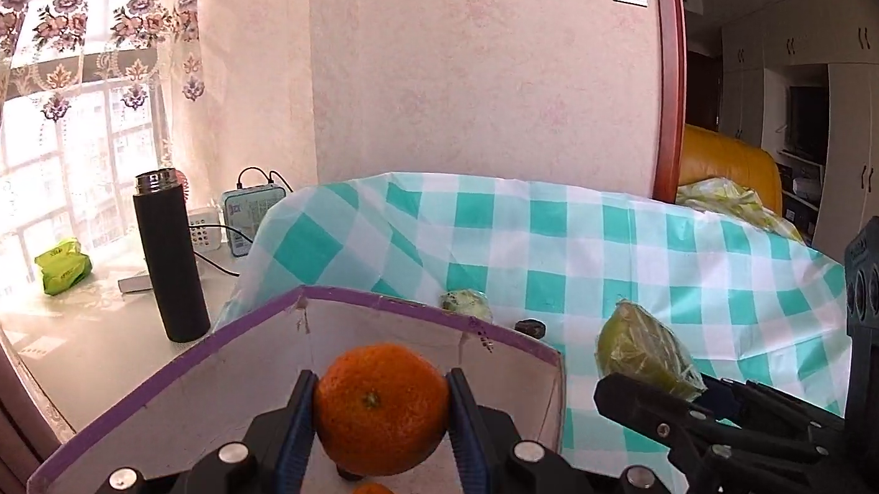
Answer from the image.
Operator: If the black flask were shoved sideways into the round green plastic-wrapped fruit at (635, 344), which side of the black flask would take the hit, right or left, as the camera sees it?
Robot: Right.
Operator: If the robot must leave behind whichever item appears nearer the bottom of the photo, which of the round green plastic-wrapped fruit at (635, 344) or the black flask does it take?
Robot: The black flask.
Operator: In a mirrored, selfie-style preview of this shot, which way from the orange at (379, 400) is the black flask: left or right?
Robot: Right.
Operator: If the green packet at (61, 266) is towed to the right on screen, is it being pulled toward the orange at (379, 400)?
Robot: Yes.
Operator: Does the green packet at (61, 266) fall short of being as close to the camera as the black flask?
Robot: Yes.
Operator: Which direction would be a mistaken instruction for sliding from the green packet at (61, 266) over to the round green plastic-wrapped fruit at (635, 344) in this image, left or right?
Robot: Left.
